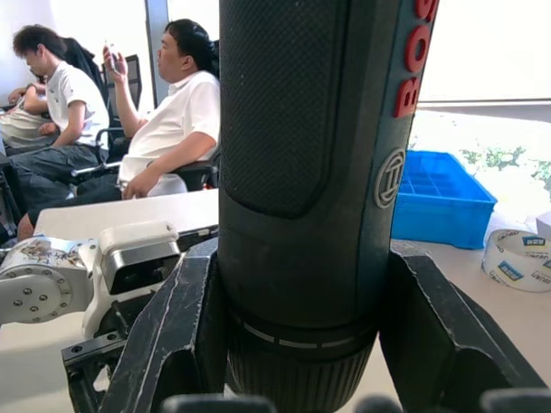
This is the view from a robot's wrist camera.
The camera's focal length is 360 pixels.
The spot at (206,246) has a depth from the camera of 3.2 in.
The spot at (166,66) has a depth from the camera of 50.5 in.
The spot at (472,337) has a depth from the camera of 2.3 in.
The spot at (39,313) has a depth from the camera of 10.5 in.
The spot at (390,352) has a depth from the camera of 3.0 in.
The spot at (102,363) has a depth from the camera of 8.2 in.
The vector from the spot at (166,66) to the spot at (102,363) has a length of 49.8 in.
